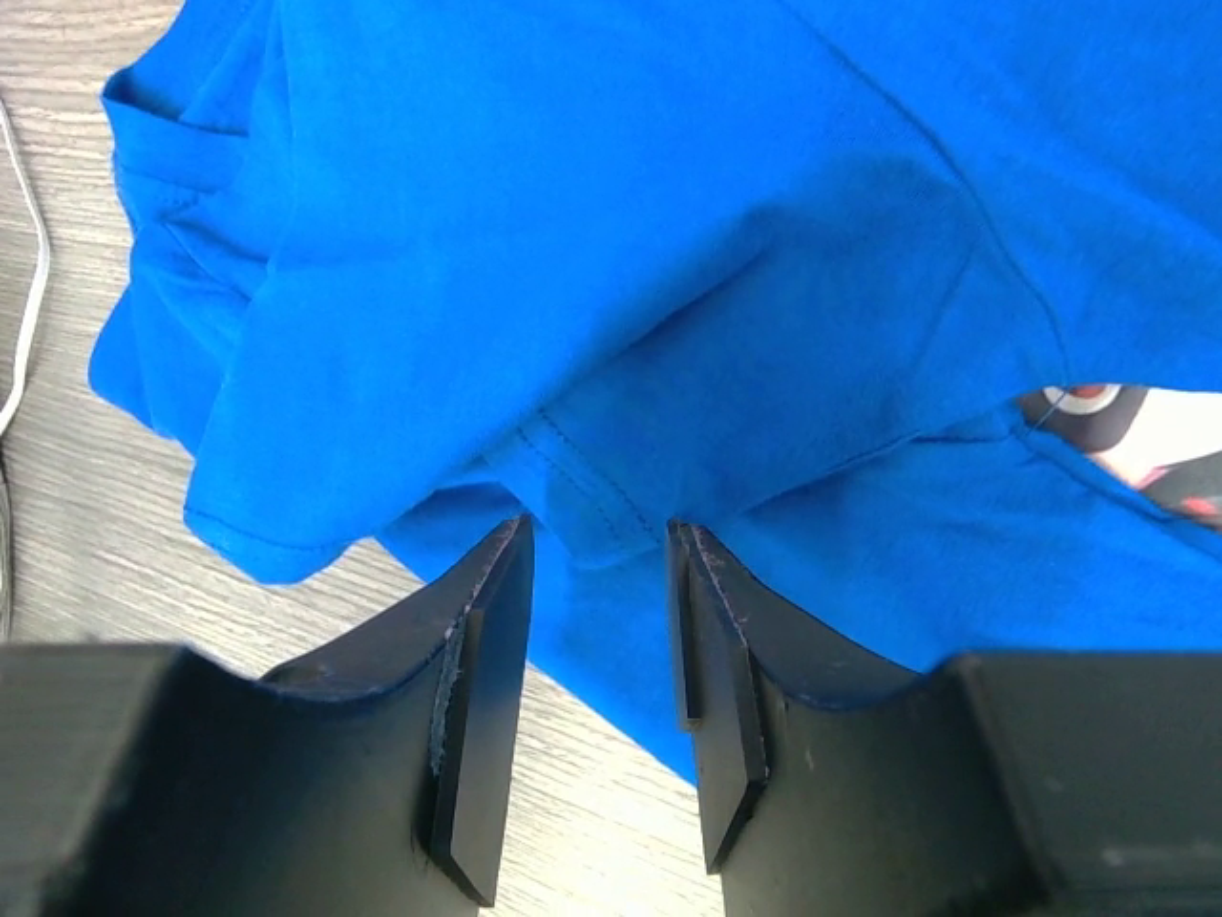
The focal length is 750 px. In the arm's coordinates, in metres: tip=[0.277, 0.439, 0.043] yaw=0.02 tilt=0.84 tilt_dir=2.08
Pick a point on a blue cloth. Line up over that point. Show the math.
Blue cloth: at (608, 268)
Where the gripper would land: (623, 536)
Offset right in the image: about 0.006 m
Offset up in the image: about 0.053 m
Image right, in the arm's axes = (cos(yaw), sin(yaw)) = (cos(0.02), sin(0.02)) = (1.000, 0.020)
Image up, in the arm's axes = (-sin(yaw), cos(yaw)) = (-0.020, 1.000)
Move = offset right * image right + offset up * image up = 0.006 * (1.000, 0.020) + 0.053 * (-0.020, 1.000) = (0.005, 0.053) m
New position = tip + move = (0.277, 0.439) + (0.005, 0.053) = (0.282, 0.492) m
Length of the move = sqrt(0.005^2 + 0.053^2) = 0.053 m
Lined up before moving (within 0.02 m)? 0.053 >= 0.02, so no
